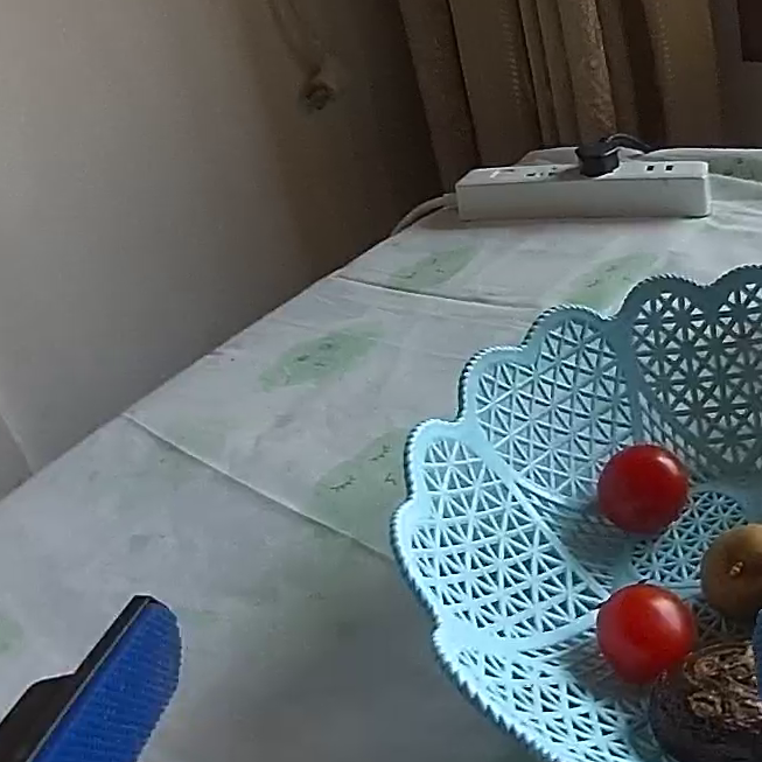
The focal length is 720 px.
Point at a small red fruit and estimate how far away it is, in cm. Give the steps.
Location: (640, 483)
Edge pixels: (617, 526), (668, 451)
Size in pixels = √((668 − 617)² + (526 − 451)²) = 91 px
Actual size ≈ 2.9 cm
Depth = focal length × actual size ÷ size in pixels = 720 × 2.9 ÷ 91 = 22.9 cm
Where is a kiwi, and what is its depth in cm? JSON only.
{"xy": [749, 567], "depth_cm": 18.0}
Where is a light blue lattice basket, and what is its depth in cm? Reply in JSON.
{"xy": [717, 372], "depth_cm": 26.0}
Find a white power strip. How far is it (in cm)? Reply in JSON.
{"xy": [645, 188], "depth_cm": 46.9}
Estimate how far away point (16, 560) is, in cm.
27.7
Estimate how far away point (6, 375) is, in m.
0.56
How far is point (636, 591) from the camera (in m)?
0.18
